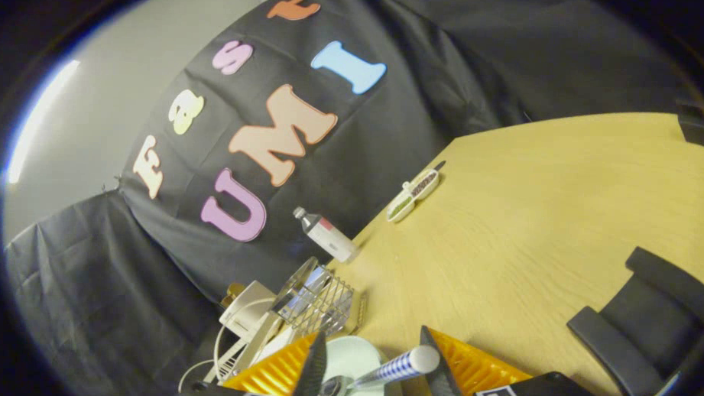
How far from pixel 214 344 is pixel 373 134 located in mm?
1169

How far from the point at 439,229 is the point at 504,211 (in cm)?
11.2

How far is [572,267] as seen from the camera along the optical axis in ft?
0.353

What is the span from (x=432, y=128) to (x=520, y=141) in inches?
18.35

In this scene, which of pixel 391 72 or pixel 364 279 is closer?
pixel 364 279

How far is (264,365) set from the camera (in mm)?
87

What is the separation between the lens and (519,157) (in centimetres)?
29.5

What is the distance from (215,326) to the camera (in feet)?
2.844

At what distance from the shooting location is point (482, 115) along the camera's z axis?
28.17 inches

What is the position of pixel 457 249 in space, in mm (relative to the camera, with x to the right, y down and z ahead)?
(116, 62, 252)

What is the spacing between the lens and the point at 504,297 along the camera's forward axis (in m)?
0.141

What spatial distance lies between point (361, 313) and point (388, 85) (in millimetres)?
819

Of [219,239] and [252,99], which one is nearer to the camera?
[252,99]

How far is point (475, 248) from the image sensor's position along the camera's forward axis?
225 millimetres

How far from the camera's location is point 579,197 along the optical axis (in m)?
0.147

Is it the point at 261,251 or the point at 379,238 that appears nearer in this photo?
the point at 379,238

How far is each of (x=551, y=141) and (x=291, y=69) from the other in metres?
0.977

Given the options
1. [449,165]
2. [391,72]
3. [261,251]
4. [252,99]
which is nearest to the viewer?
[449,165]

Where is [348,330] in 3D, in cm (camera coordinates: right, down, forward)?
(-0.7, 18.3, 26.4)

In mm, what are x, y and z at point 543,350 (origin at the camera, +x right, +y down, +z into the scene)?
(102, 89, 79)

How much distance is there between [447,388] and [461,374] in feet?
0.042

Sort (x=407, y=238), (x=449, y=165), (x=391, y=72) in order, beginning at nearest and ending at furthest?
(x=407, y=238)
(x=449, y=165)
(x=391, y=72)

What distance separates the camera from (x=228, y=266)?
105.0 cm
